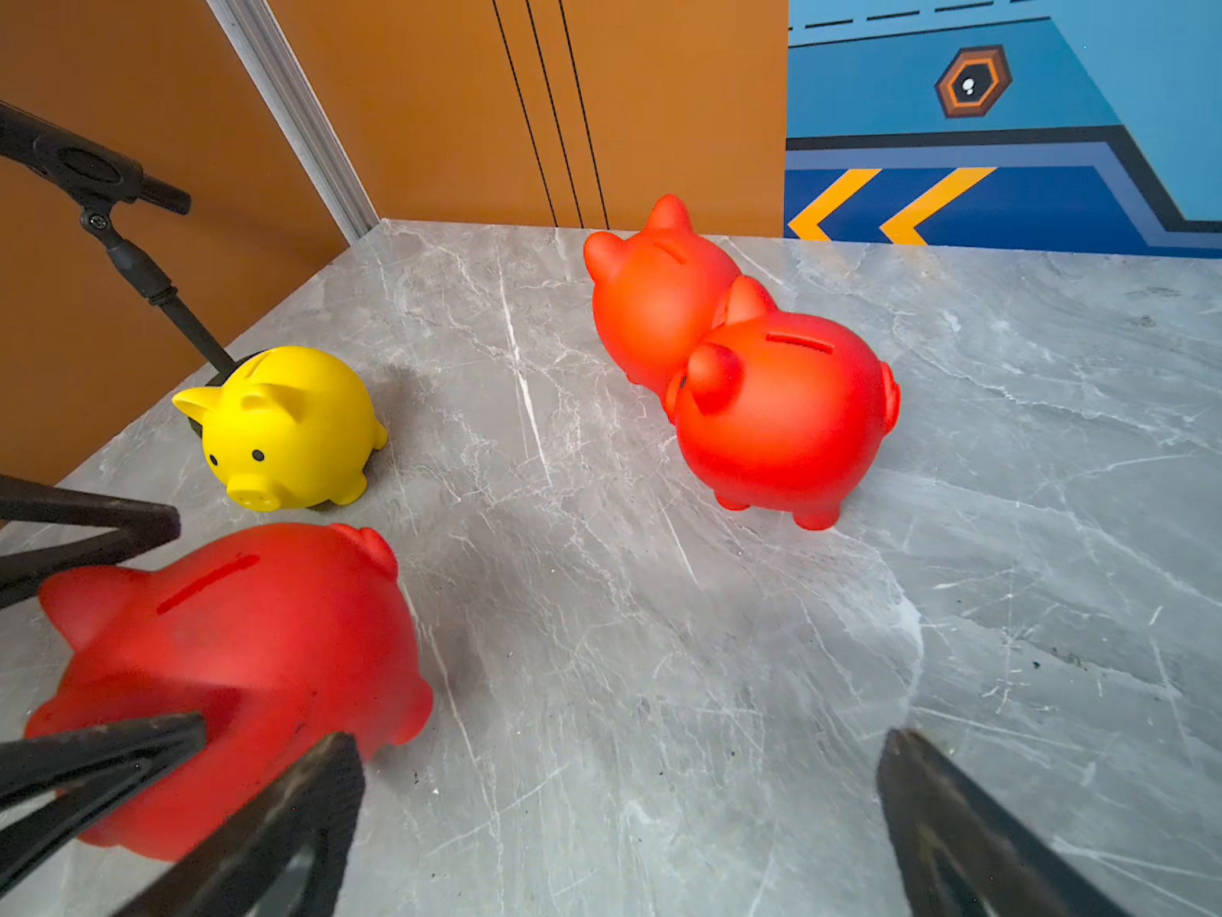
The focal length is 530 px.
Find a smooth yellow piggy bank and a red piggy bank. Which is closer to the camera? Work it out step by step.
Smooth yellow piggy bank: pixel (294, 433), depth ~ 34.6 cm
Red piggy bank: pixel (785, 396), depth ~ 25.5 cm
Depths: 25.5 < 34.6
Closer to the camera: red piggy bank
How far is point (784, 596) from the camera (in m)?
0.290
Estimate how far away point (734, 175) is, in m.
0.512
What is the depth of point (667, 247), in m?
0.344
